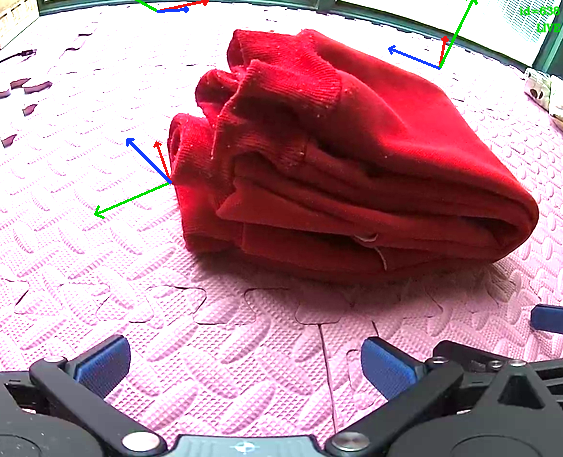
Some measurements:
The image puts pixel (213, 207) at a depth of 18.7 centimeters.
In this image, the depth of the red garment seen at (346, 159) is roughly 17.0 centimeters.
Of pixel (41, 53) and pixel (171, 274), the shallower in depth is pixel (171, 274).
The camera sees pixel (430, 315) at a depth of 20.8 centimeters.
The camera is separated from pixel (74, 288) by 18.1 centimeters.
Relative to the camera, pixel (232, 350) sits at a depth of 17.5 centimeters.
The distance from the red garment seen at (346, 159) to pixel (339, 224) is 3.2 centimeters.
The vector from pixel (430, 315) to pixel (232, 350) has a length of 12.5 centimeters.
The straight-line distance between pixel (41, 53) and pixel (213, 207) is 41.8 centimeters.
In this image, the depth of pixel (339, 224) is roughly 17.7 centimeters.
